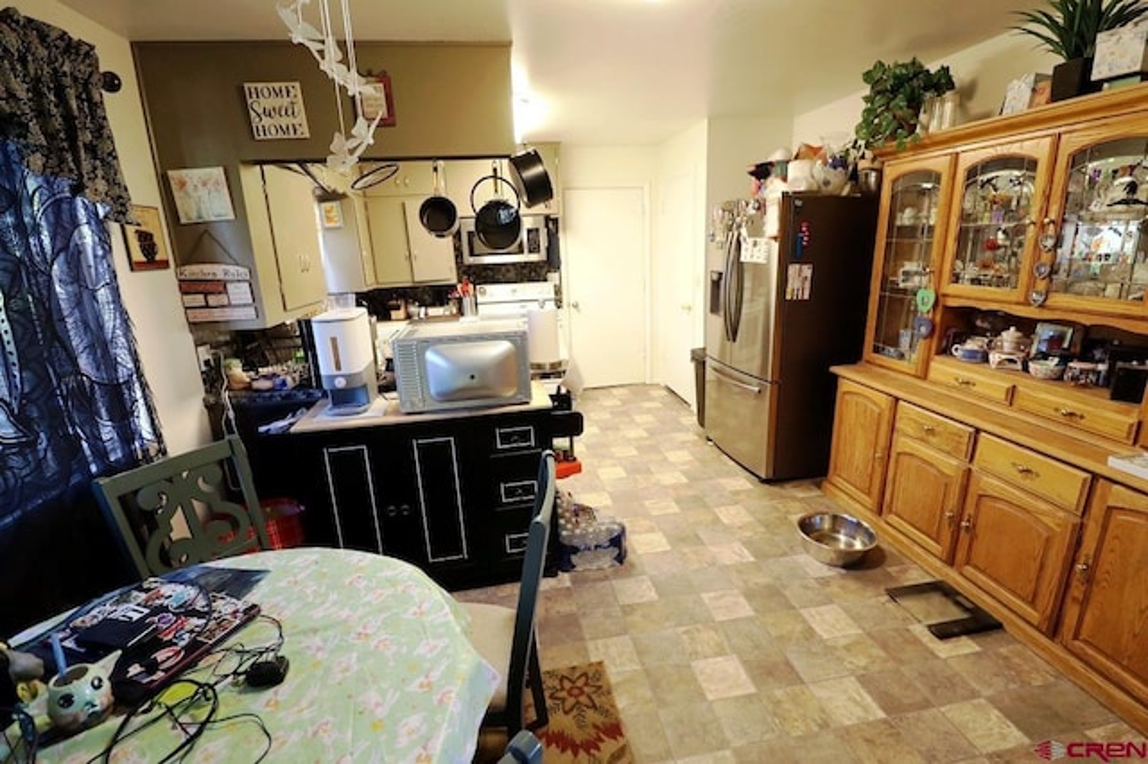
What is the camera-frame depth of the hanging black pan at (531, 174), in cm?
230.7
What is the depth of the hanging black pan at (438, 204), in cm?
231.1
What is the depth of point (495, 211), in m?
2.371
